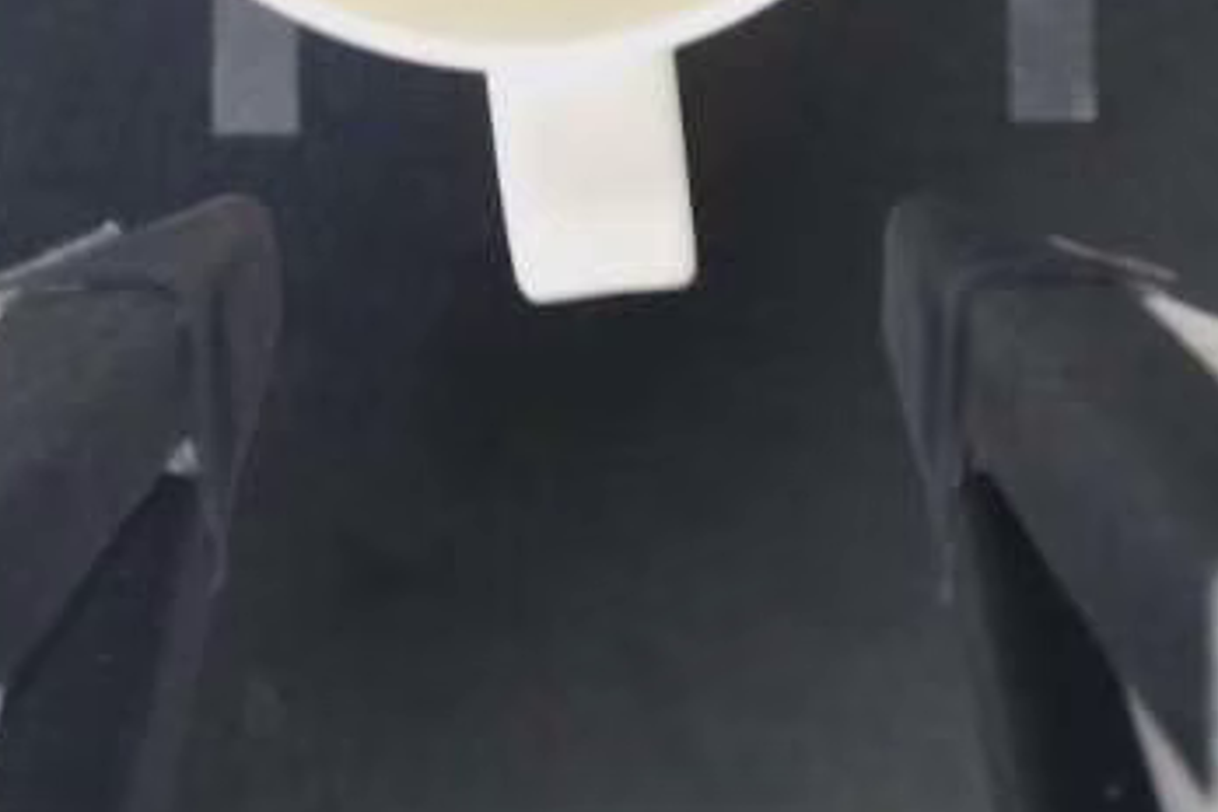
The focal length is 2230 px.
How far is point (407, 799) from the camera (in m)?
0.260
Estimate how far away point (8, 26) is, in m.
0.255
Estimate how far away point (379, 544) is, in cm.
25.8
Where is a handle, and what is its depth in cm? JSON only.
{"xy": [596, 183], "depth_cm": 17.5}
